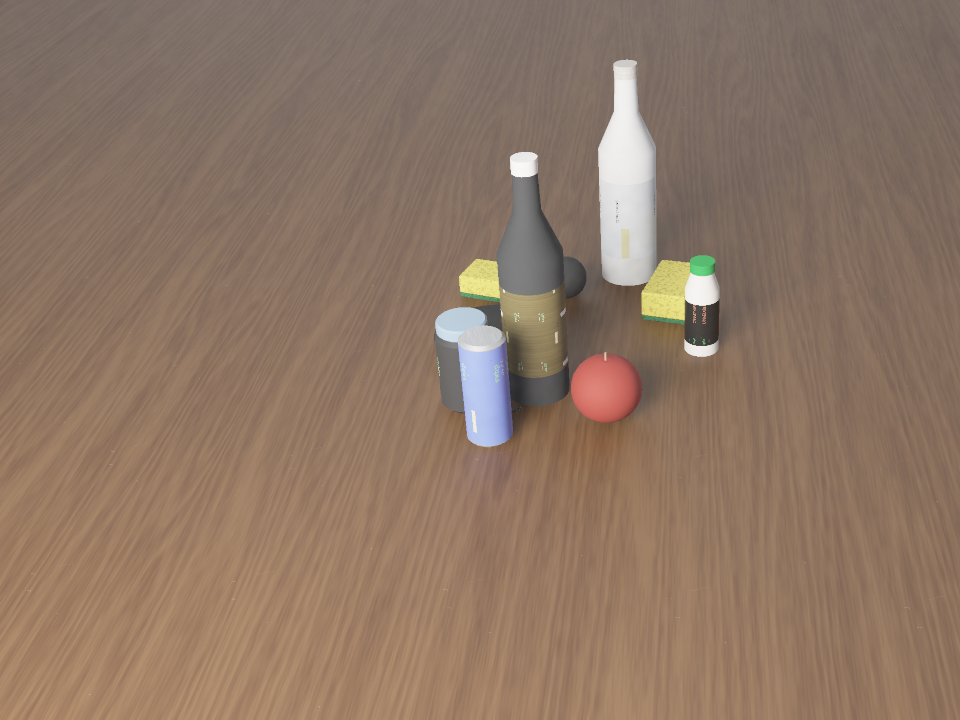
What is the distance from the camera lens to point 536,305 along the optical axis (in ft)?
4.77

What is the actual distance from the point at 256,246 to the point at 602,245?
0.55 meters

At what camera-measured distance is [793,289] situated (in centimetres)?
171.7

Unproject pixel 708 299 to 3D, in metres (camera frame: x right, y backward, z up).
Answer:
(0.276, -1.549, 0.073)

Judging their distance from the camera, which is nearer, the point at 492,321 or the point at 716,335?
the point at 716,335

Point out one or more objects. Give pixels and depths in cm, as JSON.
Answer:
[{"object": "sponge", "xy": [666, 293], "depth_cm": 165.1}]

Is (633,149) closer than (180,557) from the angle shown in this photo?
No

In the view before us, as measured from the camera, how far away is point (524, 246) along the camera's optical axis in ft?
4.67

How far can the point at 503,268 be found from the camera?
1.45 metres

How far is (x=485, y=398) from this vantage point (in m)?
1.42

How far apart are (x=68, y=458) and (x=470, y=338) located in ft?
1.65

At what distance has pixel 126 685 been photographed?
1.18 metres

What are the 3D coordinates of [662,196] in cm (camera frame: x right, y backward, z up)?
(28.5, -200.0, 25.5)

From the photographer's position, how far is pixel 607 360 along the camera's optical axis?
145.6 centimetres

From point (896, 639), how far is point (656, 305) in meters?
0.62

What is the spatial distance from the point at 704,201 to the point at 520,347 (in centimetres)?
61.5

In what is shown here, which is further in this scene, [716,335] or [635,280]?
[635,280]

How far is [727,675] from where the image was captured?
1.13 meters
